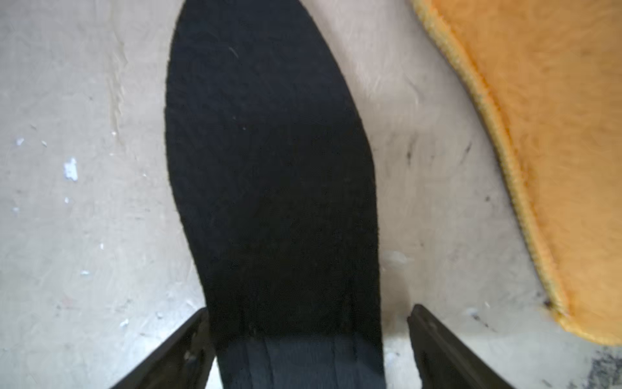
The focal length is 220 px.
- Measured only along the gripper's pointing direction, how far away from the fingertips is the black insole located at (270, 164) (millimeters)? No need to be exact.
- 20 mm
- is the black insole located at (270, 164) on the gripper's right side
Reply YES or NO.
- NO
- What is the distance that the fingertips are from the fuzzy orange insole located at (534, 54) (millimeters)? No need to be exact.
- 130 mm
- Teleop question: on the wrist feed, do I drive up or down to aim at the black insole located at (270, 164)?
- up
